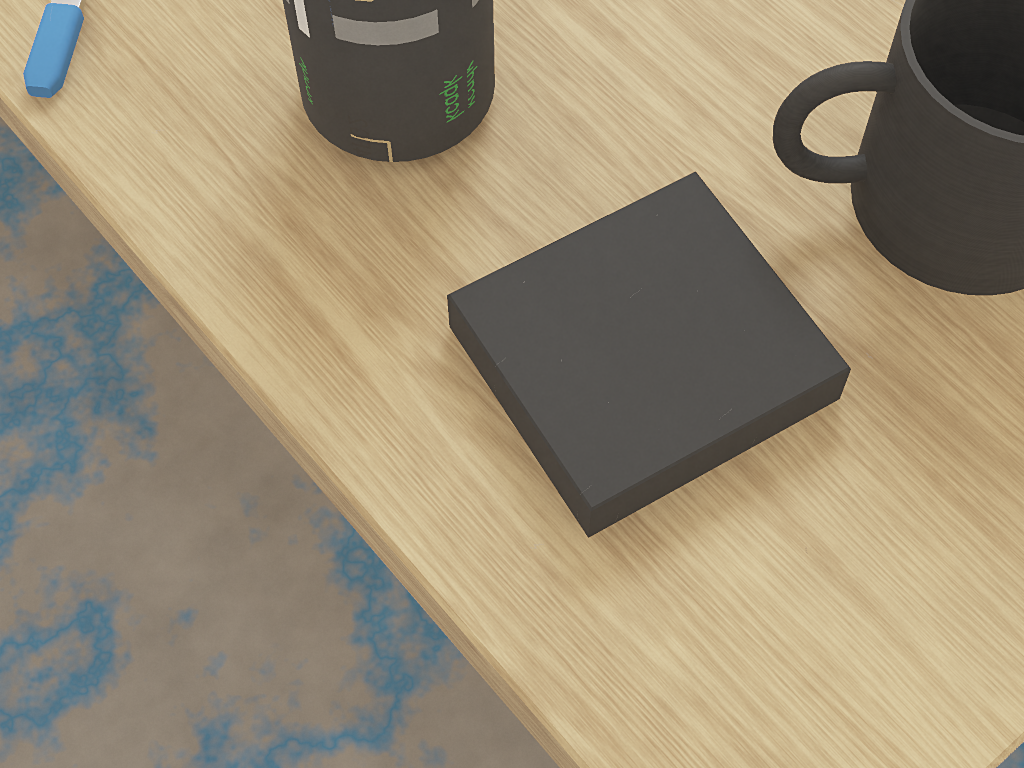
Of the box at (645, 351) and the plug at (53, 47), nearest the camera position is the box.
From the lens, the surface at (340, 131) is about 59.5 centimeters away.
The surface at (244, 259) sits 58.9 centimeters from the camera.
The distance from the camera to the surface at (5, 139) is 139.8 centimeters.
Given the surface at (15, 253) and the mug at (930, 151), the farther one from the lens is the surface at (15, 253).
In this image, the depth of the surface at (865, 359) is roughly 56.8 centimeters.
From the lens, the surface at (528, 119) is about 61.9 centimeters away.
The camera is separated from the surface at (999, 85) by 60.3 centimeters.
